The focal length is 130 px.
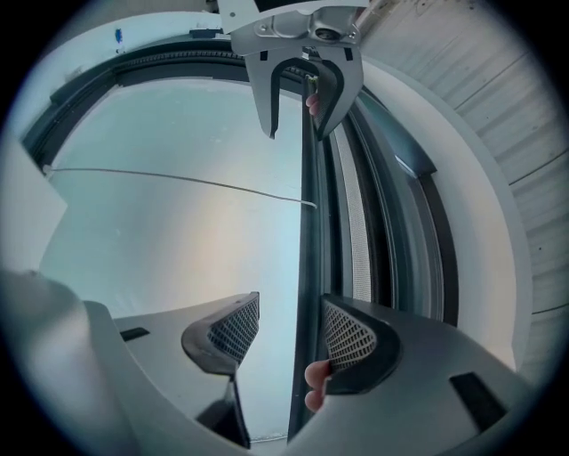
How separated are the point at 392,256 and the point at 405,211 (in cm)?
5.4

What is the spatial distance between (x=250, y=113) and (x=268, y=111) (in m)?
0.181

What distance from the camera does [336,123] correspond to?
0.128 metres

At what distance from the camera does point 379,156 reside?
14.2cm

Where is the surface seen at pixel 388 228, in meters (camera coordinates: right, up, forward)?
(0.105, 0.000, 0.118)

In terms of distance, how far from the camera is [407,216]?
11.6 cm

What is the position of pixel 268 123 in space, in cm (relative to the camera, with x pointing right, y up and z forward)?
(-2.1, 12.1, 13.0)

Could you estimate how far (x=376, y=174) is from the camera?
13.8 centimetres

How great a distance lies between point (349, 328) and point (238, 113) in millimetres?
367

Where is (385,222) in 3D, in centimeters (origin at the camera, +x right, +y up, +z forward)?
(10.3, 0.7, 12.2)

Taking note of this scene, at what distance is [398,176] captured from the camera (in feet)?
0.444

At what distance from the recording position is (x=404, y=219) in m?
0.114

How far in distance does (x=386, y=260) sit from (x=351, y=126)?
22.0cm

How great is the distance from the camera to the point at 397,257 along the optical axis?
10.6cm

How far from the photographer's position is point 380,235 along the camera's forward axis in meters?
0.128

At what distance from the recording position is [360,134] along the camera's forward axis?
164 millimetres
